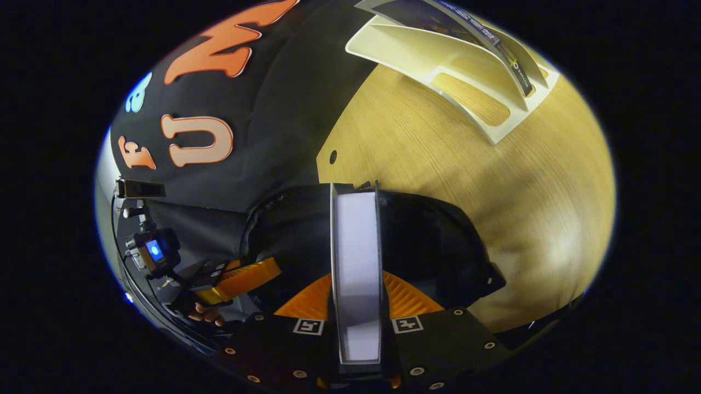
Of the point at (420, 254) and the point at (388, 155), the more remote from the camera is the point at (388, 155).
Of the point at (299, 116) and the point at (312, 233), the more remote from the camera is the point at (299, 116).
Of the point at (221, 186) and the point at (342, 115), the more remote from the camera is the point at (221, 186).
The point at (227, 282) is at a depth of 13.1 cm.
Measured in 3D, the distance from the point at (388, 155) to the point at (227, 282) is 38.0 cm.
